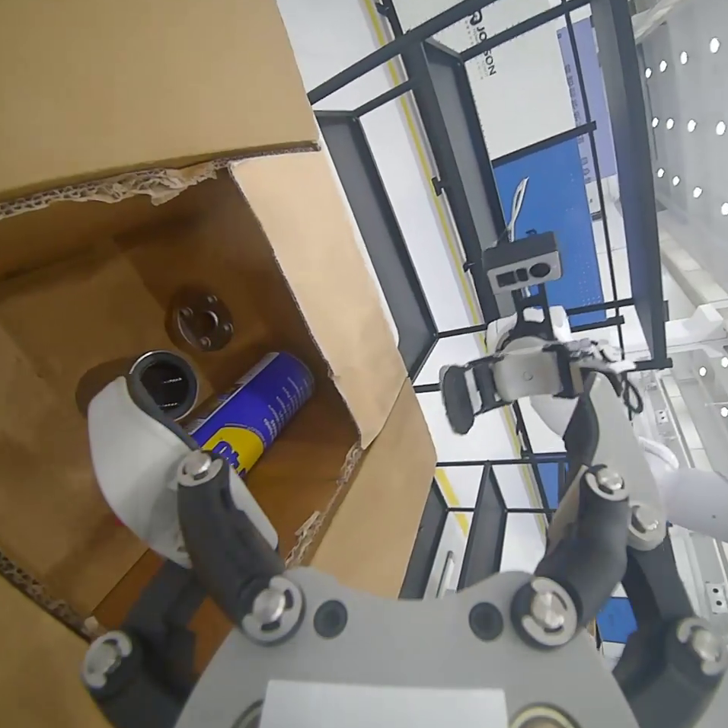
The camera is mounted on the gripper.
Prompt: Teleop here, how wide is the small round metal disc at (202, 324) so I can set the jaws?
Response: 2.4 inches

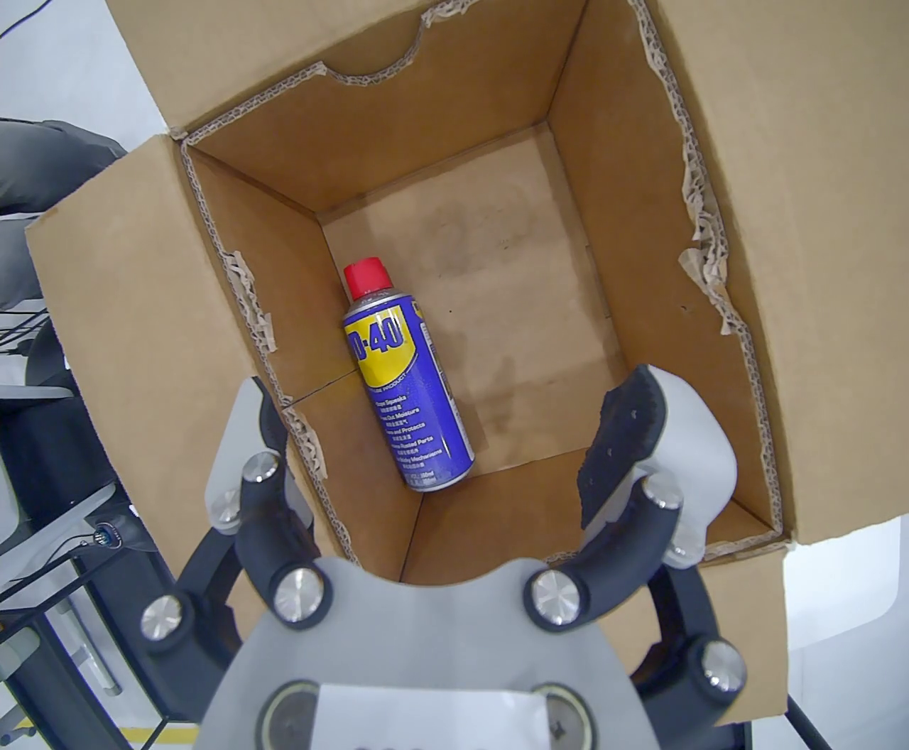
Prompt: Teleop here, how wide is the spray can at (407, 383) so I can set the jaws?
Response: 2.4 inches

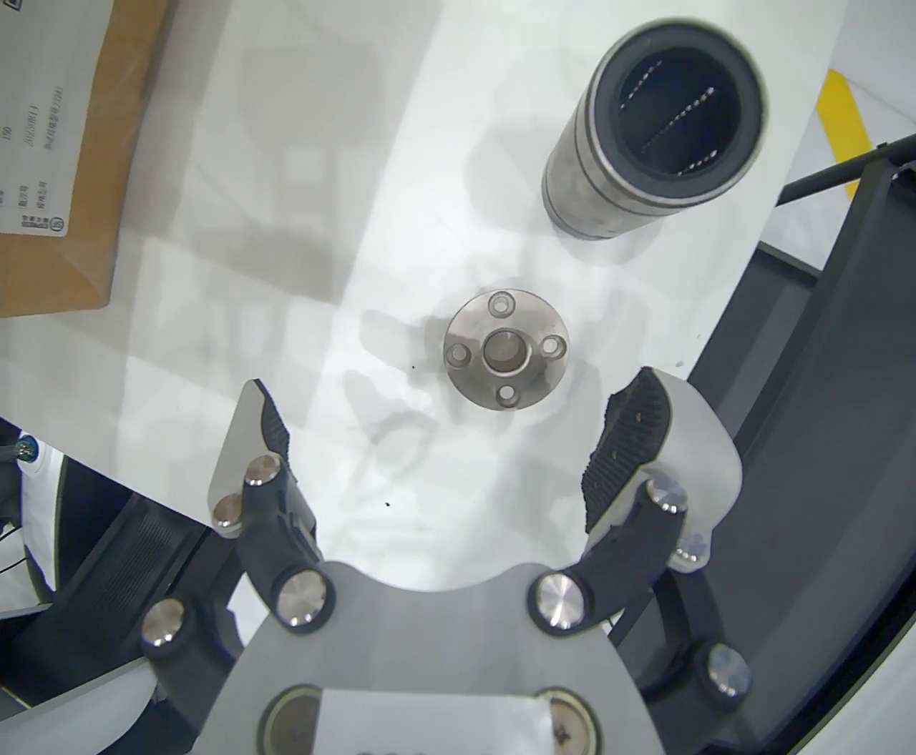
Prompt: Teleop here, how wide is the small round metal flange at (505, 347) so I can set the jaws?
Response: 2.2 inches

